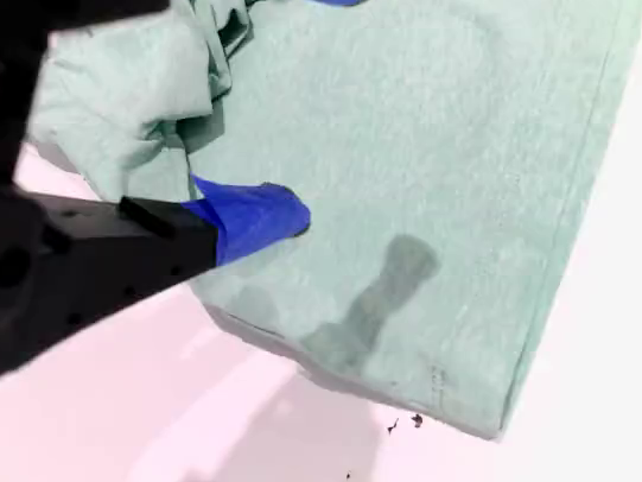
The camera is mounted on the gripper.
nearer item, point (317, 384) vs point (508, 431) = Point (508, 431)
far object point (576, 280) vs point (132, 343) = Point (132, 343)
less depth (point (124, 457) vs point (309, 432)) = Point (309, 432)
range point (150, 380) to point (309, 432) = 6.0 centimetres
distance camera to point (150, 380) = 15.0 centimetres
